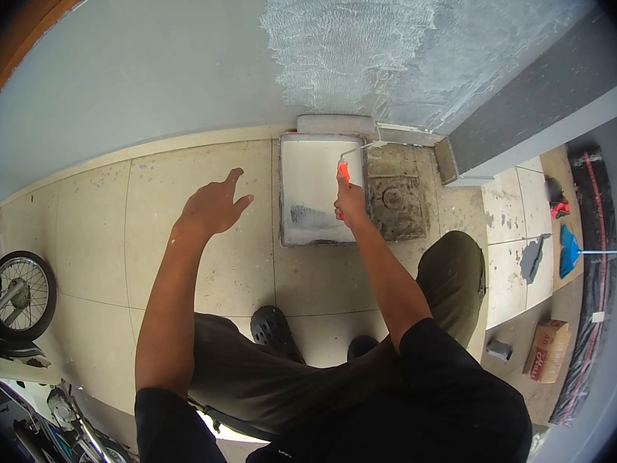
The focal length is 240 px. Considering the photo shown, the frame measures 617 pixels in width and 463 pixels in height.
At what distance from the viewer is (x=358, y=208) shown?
50.2 cm

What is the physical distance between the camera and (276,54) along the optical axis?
394 mm

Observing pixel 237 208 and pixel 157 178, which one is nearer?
pixel 237 208

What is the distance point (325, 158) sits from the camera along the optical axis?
745mm

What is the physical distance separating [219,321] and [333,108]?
0.614 meters

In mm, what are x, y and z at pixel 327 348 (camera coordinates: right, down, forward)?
(61, 386, 715)

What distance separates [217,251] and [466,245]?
736 millimetres

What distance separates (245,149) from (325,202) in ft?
1.097

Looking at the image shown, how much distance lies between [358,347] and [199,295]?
0.551m

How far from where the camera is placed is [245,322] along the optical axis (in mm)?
697

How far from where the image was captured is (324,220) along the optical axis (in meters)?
0.726

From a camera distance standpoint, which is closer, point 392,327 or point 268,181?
point 392,327

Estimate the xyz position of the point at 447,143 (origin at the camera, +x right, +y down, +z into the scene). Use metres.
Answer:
(0.510, -0.324, 0.720)

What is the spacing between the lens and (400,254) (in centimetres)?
76.7

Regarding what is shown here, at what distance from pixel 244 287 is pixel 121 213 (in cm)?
58.6

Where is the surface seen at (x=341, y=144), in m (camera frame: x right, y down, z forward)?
(0.108, -0.288, 0.746)

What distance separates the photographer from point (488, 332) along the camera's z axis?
2.725ft

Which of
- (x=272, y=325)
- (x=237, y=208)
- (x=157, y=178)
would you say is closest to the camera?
(x=237, y=208)

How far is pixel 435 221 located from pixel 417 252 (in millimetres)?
139

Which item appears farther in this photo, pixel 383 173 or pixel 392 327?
pixel 383 173

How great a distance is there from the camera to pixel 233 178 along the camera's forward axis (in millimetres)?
396

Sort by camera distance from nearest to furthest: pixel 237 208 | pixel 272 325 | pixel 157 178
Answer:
pixel 237 208 → pixel 272 325 → pixel 157 178

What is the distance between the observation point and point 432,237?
78.1 cm
